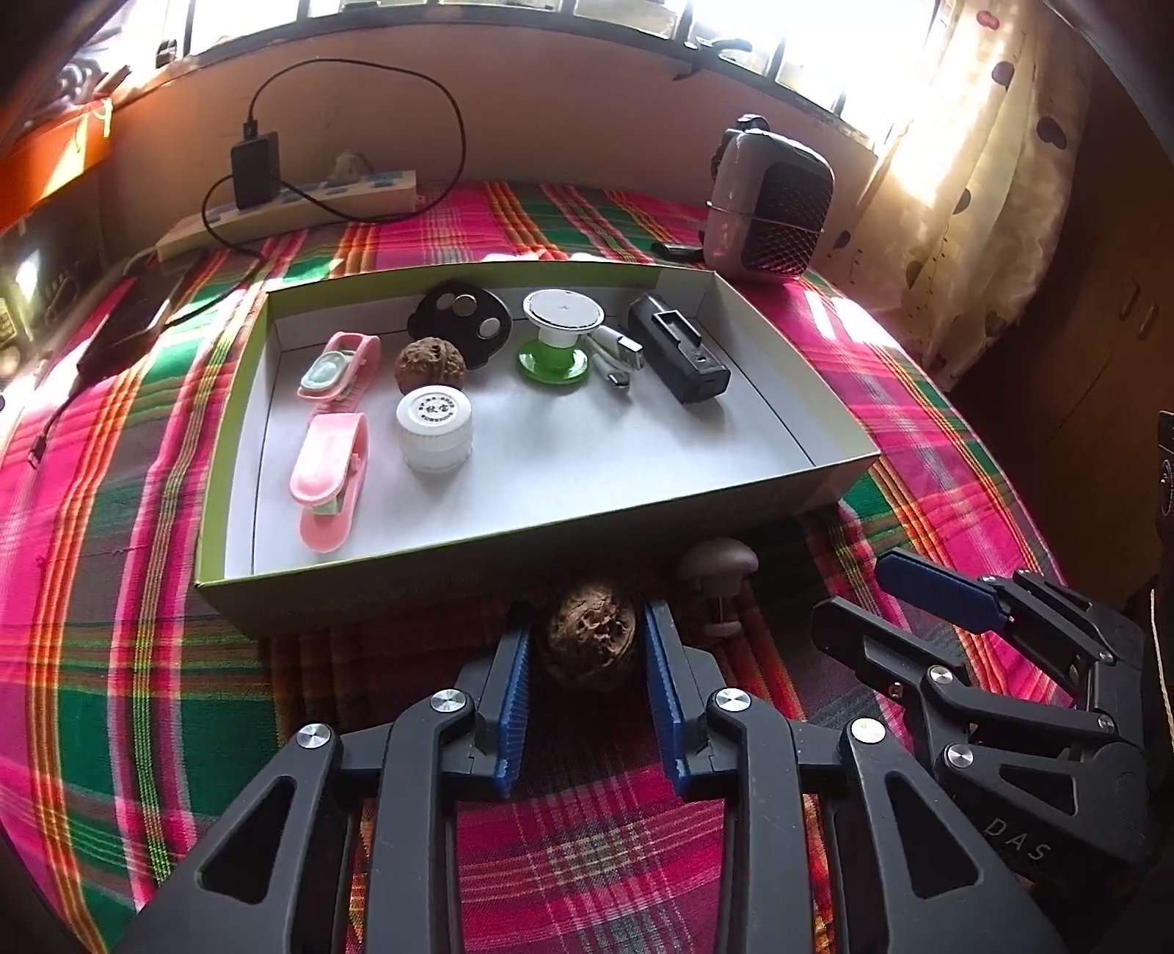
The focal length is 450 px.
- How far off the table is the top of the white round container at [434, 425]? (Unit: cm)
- 2 cm.
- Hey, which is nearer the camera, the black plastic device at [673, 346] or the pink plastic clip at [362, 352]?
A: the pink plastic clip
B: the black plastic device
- A
